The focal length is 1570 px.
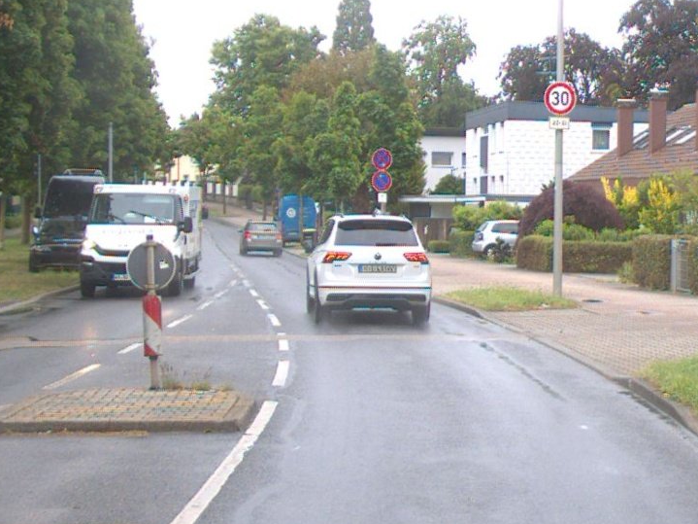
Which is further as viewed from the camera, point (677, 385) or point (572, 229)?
point (572, 229)

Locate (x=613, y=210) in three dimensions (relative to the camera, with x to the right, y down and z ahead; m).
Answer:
(9.21, -1.72, 54.33)

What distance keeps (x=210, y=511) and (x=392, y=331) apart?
14476mm

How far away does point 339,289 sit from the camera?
23.8 metres

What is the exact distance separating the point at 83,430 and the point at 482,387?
4550 millimetres

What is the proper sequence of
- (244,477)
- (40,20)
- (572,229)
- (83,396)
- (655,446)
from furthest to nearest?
(572,229) > (40,20) > (83,396) > (655,446) > (244,477)

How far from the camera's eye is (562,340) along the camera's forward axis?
20.8 m

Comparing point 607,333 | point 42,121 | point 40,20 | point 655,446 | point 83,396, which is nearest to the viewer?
point 655,446

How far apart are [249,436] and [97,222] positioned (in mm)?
22643

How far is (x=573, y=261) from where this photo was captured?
1821 inches

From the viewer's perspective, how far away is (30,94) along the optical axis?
3489 centimetres

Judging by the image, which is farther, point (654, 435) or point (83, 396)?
point (83, 396)

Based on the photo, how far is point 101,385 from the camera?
620 inches

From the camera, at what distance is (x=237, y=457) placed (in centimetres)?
1082

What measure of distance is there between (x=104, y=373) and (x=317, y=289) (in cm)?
711

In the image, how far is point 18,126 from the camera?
33.2 metres

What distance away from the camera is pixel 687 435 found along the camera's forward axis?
11948 mm

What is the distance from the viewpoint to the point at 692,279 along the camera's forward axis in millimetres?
32039

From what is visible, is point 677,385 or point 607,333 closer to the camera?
point 677,385

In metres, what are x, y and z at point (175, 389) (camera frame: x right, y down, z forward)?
(-1.51, 1.07, 14.23)

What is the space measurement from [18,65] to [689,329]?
16550mm

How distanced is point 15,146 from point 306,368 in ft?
57.3

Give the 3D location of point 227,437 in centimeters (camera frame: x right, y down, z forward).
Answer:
(-87, 122, 1171)
